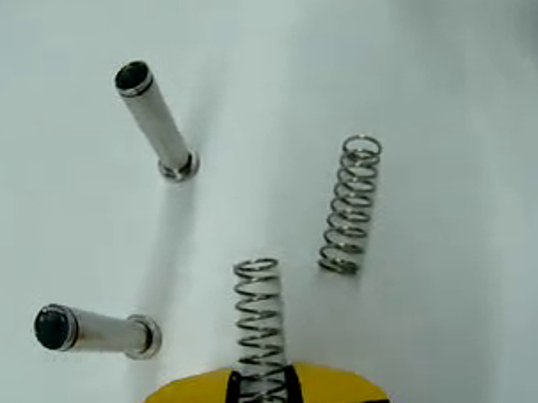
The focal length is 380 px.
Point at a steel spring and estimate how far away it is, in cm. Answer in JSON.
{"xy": [260, 325], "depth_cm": 13.3}
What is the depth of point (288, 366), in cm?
11.4
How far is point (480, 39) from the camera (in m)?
0.18
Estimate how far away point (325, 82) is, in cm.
17.3
